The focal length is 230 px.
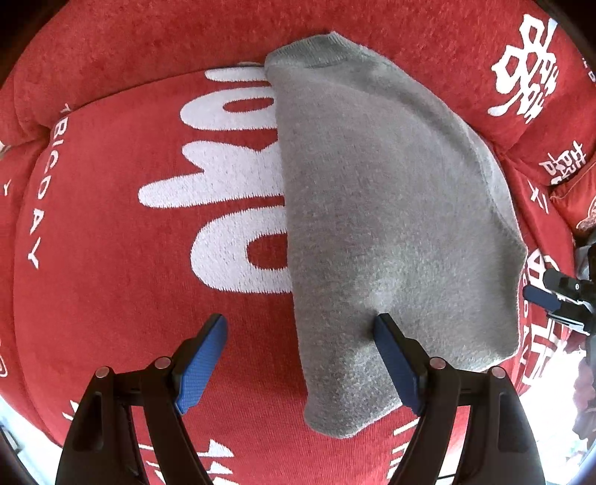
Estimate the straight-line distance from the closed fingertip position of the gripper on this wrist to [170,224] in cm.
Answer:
10.8

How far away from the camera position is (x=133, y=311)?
0.131 metres

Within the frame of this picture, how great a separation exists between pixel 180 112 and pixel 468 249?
26.2 cm

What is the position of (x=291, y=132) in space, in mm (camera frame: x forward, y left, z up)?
(126, 4, 73)

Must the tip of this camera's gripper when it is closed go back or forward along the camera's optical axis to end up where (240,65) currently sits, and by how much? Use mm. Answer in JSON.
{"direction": "forward", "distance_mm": 35}

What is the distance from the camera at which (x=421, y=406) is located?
0.173 ft

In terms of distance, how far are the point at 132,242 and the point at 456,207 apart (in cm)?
24.4

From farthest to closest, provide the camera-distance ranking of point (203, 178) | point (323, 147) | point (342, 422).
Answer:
point (203, 178) → point (323, 147) → point (342, 422)

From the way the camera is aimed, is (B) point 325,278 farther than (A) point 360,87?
No

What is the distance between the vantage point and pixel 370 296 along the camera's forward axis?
4.13 inches

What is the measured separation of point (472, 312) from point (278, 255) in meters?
0.147

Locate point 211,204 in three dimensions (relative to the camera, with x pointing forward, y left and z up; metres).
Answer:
(0.153, 0.061, 0.035)

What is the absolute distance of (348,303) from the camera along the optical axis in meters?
0.102

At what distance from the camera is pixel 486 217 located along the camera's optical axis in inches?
5.76

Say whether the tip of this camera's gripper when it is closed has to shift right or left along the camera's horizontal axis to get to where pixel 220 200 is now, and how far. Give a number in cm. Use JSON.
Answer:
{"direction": "left", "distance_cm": 5.4}

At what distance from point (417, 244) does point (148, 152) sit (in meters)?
0.217

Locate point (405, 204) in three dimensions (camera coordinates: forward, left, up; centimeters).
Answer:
(12.3, -6.4, 2.9)

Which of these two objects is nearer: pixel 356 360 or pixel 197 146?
pixel 356 360

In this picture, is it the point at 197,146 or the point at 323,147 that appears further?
the point at 197,146

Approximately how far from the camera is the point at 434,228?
129 millimetres

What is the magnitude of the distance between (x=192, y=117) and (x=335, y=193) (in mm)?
147

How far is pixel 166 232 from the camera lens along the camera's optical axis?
0.479 ft

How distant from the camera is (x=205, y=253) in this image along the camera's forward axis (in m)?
0.143

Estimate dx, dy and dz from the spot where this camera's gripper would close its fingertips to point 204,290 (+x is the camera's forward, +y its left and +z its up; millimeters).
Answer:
(10, 61, 11)

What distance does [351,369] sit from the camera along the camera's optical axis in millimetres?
96

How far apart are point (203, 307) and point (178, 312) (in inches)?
0.76

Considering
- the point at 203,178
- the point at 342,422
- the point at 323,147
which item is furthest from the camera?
the point at 203,178
